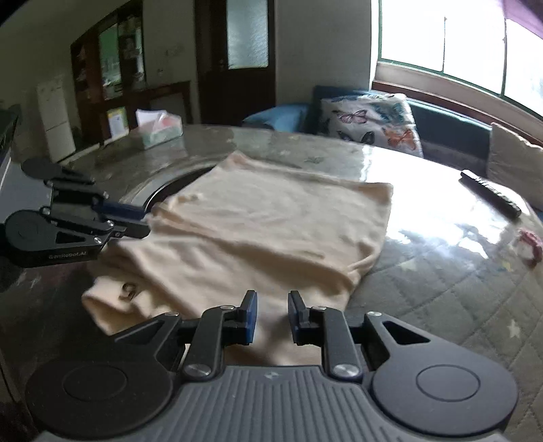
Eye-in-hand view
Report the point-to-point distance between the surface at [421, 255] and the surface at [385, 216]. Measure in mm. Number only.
68
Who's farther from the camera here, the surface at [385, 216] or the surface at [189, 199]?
surface at [189, 199]
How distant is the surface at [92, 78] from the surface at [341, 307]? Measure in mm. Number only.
4939
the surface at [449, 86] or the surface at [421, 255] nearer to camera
surface at [421, 255]
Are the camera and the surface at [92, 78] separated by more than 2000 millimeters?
Yes.
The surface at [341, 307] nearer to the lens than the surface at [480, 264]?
Yes.
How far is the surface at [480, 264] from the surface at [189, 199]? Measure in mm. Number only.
389
